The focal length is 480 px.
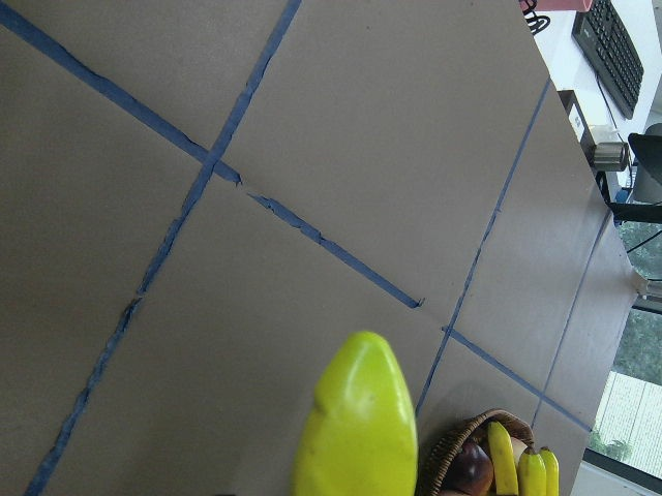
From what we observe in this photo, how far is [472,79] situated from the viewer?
55.5 cm

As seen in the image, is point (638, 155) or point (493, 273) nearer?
point (493, 273)

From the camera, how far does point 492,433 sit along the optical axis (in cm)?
65.8

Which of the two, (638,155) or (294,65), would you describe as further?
(638,155)

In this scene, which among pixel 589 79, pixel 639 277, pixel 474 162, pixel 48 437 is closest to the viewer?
pixel 48 437

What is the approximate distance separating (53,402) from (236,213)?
0.17m

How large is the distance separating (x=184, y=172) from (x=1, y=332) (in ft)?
0.47

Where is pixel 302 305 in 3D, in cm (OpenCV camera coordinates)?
(-2.6, 4.9, 42.9)

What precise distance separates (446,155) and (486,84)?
11.3 cm

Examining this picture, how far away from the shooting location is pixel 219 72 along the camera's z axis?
1.105 ft

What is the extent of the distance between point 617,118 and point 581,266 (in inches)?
21.20

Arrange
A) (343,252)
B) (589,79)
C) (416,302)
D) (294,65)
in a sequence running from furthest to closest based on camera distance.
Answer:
(589,79), (416,302), (343,252), (294,65)

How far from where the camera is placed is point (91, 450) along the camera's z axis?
317 millimetres

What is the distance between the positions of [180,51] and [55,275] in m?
0.16

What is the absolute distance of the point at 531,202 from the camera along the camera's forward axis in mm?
719

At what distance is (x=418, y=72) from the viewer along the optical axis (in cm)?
48.7

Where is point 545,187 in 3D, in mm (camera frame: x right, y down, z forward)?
(332, -98, 746)

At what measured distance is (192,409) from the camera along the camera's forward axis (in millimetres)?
367

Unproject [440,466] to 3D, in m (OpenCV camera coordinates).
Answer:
(0.131, 0.260, 0.580)

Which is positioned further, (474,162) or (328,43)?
(474,162)

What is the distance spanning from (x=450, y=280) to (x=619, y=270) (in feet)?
2.36

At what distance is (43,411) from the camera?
0.29m

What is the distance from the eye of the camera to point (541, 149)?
0.71 m
